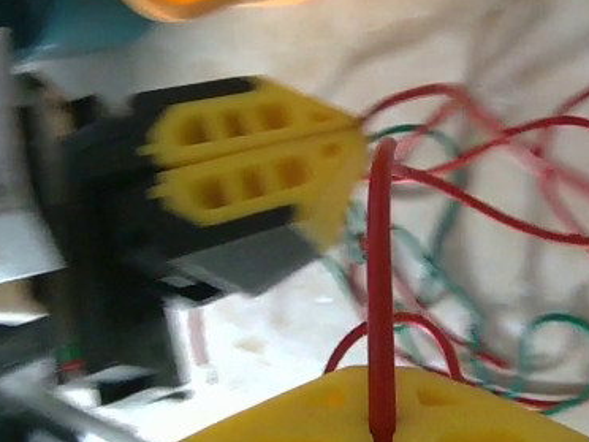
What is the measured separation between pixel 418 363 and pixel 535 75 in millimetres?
127

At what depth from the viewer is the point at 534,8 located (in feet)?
0.655

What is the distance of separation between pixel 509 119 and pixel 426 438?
167 millimetres

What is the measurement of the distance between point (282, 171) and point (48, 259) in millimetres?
64

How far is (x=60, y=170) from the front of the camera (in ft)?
0.594

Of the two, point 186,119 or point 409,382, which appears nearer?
point 409,382

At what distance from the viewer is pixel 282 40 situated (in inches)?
10.98

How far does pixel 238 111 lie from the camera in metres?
0.187

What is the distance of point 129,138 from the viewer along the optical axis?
0.181m

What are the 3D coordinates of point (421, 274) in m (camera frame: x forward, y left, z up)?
(0.253, -0.052, -0.022)

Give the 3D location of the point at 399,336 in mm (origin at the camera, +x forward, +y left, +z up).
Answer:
(266, -45, -49)

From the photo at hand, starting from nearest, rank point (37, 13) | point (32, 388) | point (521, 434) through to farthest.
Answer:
1. point (521, 434)
2. point (37, 13)
3. point (32, 388)

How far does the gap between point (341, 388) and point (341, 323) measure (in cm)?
20.5

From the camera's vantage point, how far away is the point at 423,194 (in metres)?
0.245

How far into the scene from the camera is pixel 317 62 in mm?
268

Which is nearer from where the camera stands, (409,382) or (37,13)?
(409,382)

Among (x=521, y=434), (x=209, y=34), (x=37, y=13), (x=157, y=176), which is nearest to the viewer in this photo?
(x=521, y=434)

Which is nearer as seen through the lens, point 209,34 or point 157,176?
point 157,176

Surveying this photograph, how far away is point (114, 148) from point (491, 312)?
147 mm

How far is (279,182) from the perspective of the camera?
18.0 centimetres

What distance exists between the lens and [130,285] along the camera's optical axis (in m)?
0.181

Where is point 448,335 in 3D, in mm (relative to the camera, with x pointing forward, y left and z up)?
(249, -62, -46)
